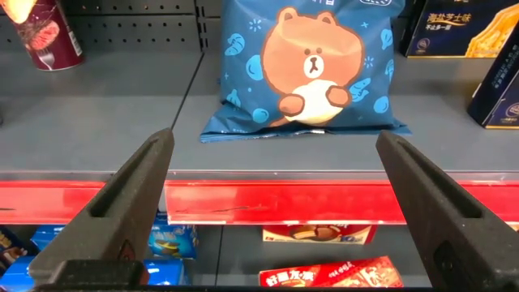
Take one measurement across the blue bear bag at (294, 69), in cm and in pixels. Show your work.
Actual span ≈ 15.9 cm
Opposite edges: (221, 70), (393, 68)
Span in pixels = √((393 - 221)² + (70 - 68)²) = 172 px
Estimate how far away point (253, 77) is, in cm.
22.8
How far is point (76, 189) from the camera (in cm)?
23.2
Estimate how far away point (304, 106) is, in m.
0.236
